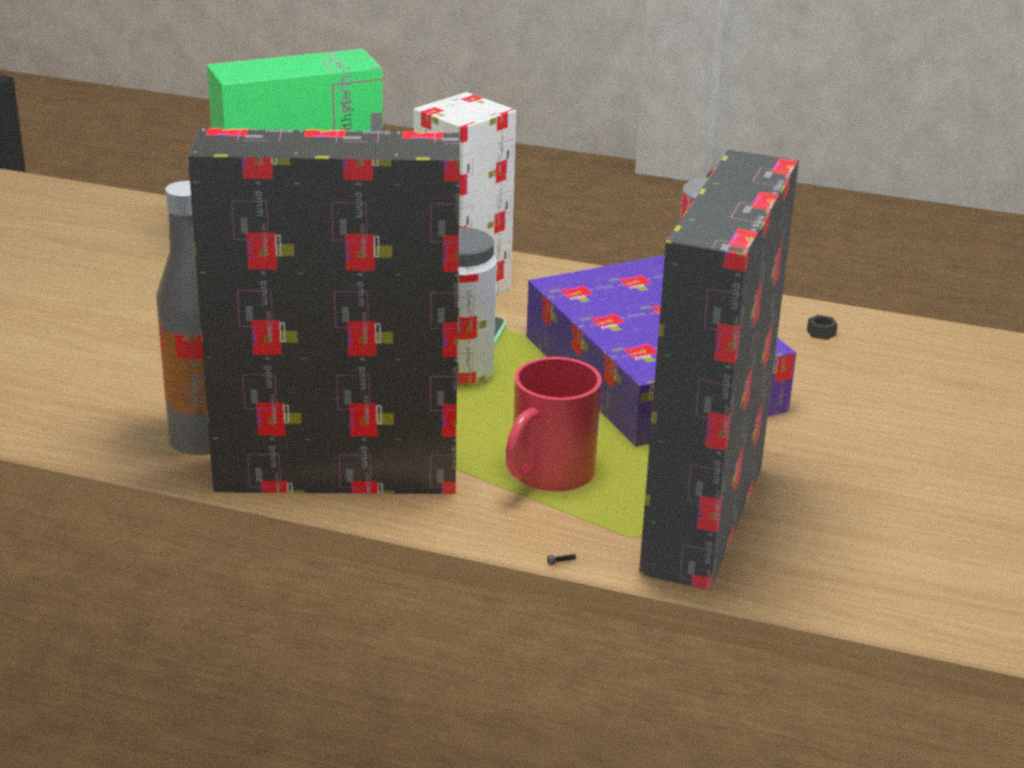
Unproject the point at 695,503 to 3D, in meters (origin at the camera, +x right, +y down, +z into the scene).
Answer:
(0.135, 0.088, 1.196)

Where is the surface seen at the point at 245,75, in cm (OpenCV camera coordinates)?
(-26.1, -30.2, 159.1)

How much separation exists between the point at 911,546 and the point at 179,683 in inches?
60.61

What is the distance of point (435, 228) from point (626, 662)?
1.523m

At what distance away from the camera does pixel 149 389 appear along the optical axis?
147.1 cm

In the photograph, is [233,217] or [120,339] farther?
[120,339]

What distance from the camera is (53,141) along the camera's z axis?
450.5cm

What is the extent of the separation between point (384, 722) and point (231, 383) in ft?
4.269

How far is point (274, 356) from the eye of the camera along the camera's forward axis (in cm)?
126.5

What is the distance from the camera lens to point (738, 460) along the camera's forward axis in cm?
124.1

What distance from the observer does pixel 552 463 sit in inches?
52.31

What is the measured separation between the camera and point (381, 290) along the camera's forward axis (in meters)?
1.240

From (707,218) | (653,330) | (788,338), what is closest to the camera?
(707,218)

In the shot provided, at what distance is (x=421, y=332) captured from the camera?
125.9 centimetres

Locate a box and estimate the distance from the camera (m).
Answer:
[328,308], 1.246 m

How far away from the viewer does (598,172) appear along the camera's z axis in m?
4.416

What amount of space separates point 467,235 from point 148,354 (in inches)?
12.97

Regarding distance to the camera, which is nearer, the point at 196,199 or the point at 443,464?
the point at 196,199
